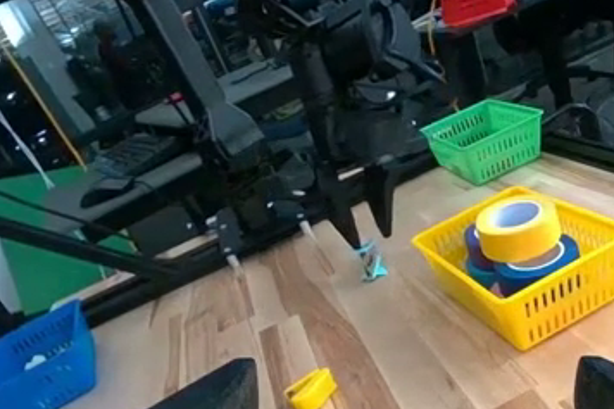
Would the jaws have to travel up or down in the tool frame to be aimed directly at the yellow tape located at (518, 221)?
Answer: down
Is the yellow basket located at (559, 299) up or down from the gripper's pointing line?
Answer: down
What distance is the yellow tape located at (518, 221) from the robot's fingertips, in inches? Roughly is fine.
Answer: 13 inches
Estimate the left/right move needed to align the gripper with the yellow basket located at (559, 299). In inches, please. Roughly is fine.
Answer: right 5 inches
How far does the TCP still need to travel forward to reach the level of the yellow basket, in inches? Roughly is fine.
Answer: 10 inches
